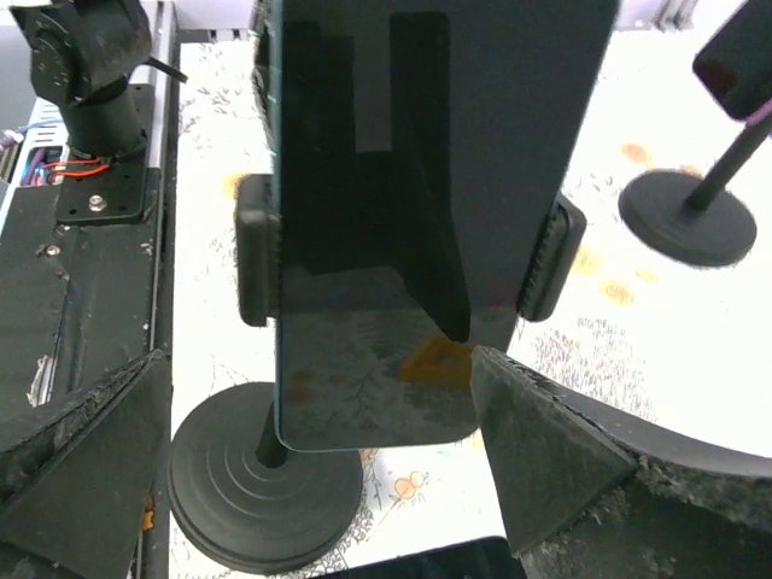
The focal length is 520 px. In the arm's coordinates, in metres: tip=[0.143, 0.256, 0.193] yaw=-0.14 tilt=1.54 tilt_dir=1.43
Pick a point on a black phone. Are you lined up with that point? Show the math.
Black phone: pixel (767, 42)
Spot straight below the gripper: (320, 359)
Offset right in the image ≈ 0.279 m
Offset up in the image ≈ 0.246 m
Image right, in the arm's axes = (cos(yaw), sin(yaw)) = (cos(-0.14), sin(-0.14)) = (0.990, -0.140)
Image up, in the arm's axes = (-sin(yaw), cos(yaw)) = (0.140, 0.990)
Move = offset right × image right + offset up × image up = 0.279 × (0.990, -0.140) + 0.246 × (0.140, 0.990) = (0.311, 0.204) m
Target = tip + move = (0.143, 0.256) + (0.311, 0.204) = (0.454, 0.460) m
Length of the move = √(0.311² + 0.204²) = 0.372 m
Lined up (within 0.02 m)? 0.372 ≥ 0.02, so no
